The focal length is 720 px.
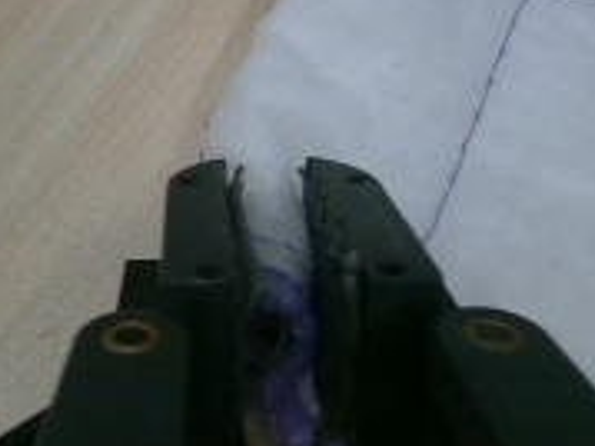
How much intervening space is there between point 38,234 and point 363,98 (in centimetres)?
5.6

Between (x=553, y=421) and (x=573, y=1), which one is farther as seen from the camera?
(x=573, y=1)

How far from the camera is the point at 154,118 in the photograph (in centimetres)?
12.3

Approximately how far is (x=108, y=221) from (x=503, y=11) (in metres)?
0.077

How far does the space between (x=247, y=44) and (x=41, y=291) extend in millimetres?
54

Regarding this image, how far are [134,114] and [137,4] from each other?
2.4 centimetres

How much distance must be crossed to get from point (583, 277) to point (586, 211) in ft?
0.034

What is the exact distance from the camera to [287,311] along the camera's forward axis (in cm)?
8.6

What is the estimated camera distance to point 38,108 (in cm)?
12.0

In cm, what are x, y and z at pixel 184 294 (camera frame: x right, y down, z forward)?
(-1.1, 0.7, 7.1)

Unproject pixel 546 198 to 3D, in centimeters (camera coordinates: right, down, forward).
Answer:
(3.5, -0.4, 10.8)

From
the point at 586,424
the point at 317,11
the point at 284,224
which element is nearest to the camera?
the point at 586,424

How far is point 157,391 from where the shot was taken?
6.0cm

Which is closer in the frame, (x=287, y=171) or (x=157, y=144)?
(x=287, y=171)

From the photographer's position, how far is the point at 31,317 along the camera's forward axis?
4.25 inches

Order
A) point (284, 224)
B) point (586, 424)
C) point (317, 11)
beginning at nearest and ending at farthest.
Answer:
1. point (586, 424)
2. point (284, 224)
3. point (317, 11)

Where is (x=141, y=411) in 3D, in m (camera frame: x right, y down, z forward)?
(-0.013, 0.015, 0.058)

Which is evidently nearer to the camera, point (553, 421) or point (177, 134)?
point (553, 421)

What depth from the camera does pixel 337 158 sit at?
10.5 centimetres

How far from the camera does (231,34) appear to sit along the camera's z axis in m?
0.130

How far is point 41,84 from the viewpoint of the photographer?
0.122 metres

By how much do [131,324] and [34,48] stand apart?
3.02 inches

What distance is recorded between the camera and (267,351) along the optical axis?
8.7 cm
